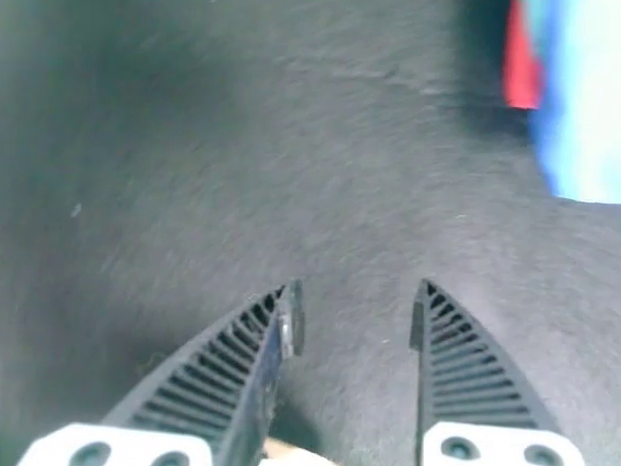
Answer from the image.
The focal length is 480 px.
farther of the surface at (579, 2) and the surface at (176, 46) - The surface at (176, 46)
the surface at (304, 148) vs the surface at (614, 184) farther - The surface at (304, 148)
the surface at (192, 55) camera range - 10.2 inches
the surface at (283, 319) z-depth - 4.9 inches
